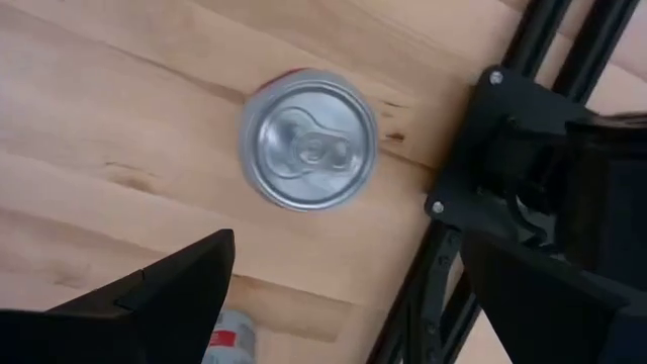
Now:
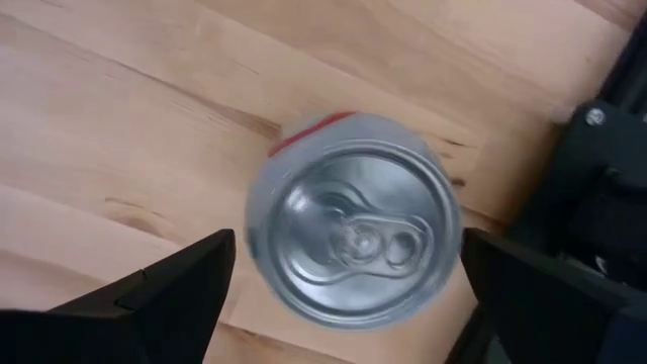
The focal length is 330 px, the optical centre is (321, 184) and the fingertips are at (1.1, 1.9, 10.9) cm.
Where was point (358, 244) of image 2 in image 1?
[311, 150]
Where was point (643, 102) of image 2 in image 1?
[531, 67]
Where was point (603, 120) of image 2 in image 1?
[501, 80]
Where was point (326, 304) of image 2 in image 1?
[292, 195]
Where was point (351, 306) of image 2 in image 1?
[309, 195]
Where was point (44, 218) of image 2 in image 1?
[48, 182]
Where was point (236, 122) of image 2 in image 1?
[214, 94]
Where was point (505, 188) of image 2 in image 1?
[436, 140]
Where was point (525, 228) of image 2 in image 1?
[449, 168]
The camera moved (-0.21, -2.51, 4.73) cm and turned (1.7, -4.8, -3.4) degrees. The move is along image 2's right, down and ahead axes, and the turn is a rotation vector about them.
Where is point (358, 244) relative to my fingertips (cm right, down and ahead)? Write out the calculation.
Match in image 1: (311, 150)
Lens distortion: small
Without the rotation = (311, 150) rotated by (-1.7, 4.8, 3.4) degrees = (340, 160)
Parallax in y = 160 - 244 = -84 px
Pixels from centre = 160 - 184 = -24 px
Depth = (focal length * move down - pixels from centre * move ahead) / parallax = (330 * (-2.51) - (-24) * 4.73) / (-84) = (-828.3 - (-113.52)) / (-84) = -714.78 / (-84) = 8.5 cm
Right of the camera = (x - centre x) * depth / focal length = (358 - 321) * 8.5 / 330 = 1.0 cm
Down from the camera = (y - centre y) * depth / focal length = (244 - 184) * 8.5 / 330 = 1.5 cm
From the fingertips = (right, down, depth) - fingertips = (1.0, 1.5, 8.5) - (1.1, 1.9, 10.9) = (-0.1, -0.4, -2.4) cm
If I closed now, would that point be between the fingertips? maybe
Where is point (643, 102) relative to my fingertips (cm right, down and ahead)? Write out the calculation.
Match in image 1: (531, 67)
Lens distortion: small
Without the rotation = (531, 67) rotated by (-1.7, 4.8, 3.4) degrees = (577, 85)
Parallax in x = 577 - 643 = -66 px
Pixels from centre = 577 - 321 = 256 px
Depth = (focal length * move right - pixels from centre * move ahead) / parallax = (330 * (-0.21) - 256 * 4.73) / (-66) = (-69.3 - 1210.88) / (-66) = -1280.18 / (-66) = 19.4 cm
Right of the camera: about 19.2 cm
Down from the camera: about -4.9 cm
From the fingertips = (right, down, depth) - fingertips = (19.2, -4.9, 19.4) - (1.1, 1.9, 10.9) = (18.1, -6.8, 8.5) cm
If I closed now, would that point be between the fingertips? no
